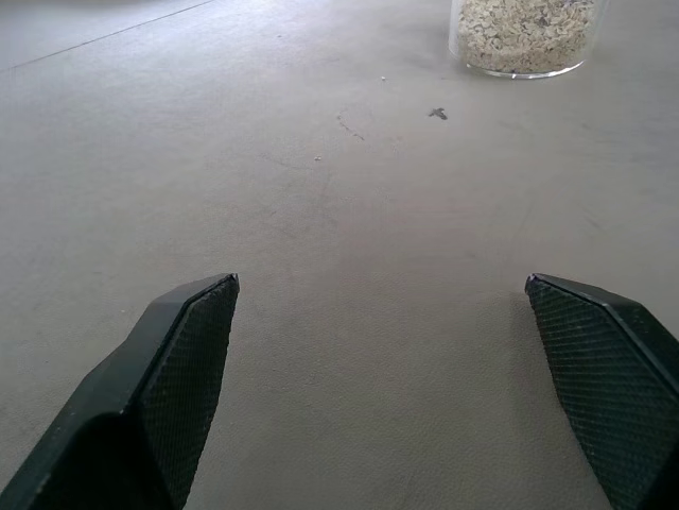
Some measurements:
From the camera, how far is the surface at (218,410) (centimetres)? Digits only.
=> 9
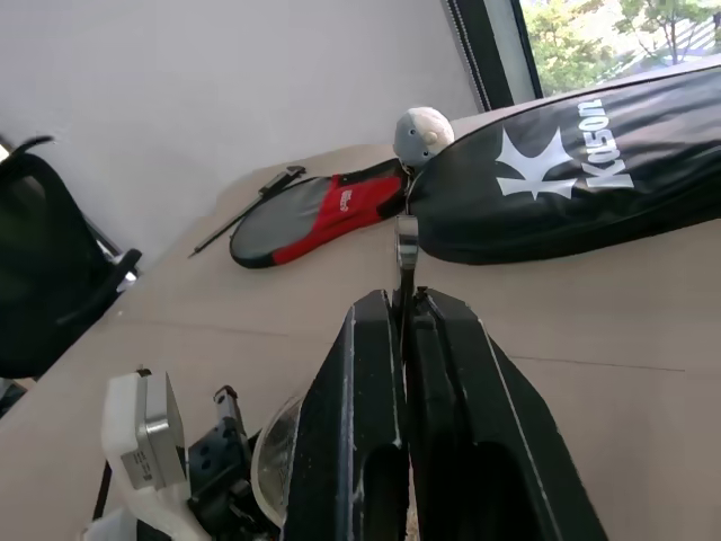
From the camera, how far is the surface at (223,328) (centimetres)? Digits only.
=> 49
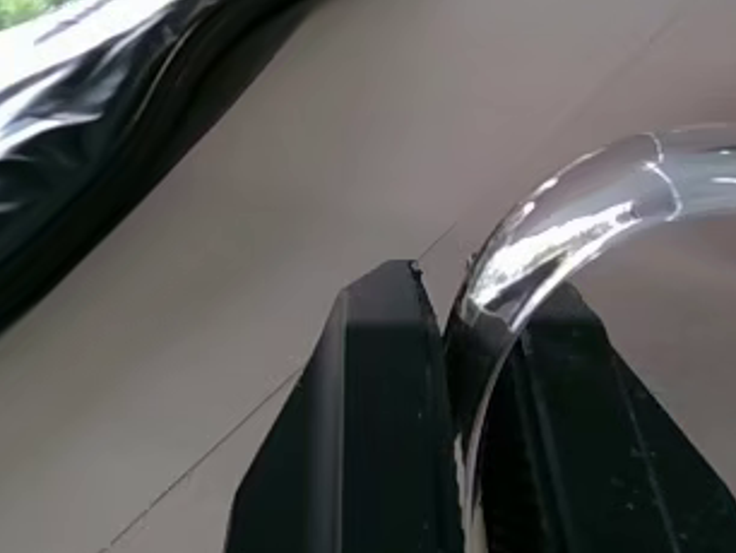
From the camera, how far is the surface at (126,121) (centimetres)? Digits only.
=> 31
